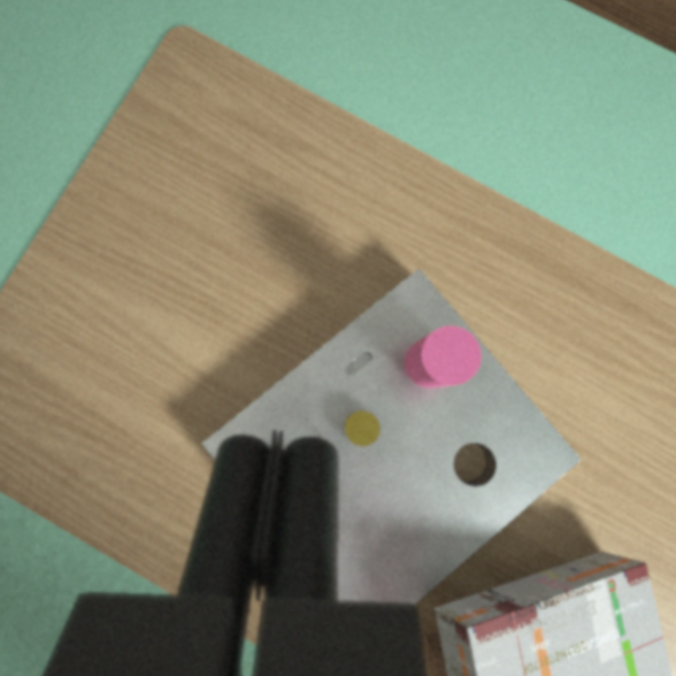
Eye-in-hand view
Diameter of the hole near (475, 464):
2.7 centimetres
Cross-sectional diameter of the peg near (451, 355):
3.2 centimetres
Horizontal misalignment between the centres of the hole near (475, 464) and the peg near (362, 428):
7.5 centimetres
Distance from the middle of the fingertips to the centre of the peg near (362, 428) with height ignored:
3.6 centimetres
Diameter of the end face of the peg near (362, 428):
2.2 centimetres
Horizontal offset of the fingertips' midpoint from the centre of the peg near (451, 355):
8.6 centimetres
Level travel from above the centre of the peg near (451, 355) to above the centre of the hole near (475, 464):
7.0 centimetres
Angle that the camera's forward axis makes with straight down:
7°
